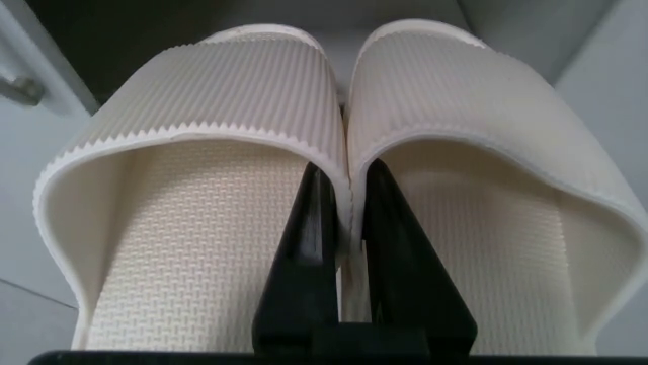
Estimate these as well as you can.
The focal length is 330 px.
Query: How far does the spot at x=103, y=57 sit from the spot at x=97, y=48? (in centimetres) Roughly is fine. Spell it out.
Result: one centimetre
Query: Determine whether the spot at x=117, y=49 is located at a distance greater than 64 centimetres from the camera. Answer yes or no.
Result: no
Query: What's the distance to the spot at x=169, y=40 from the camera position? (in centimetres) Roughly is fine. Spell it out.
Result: thirty-six centimetres
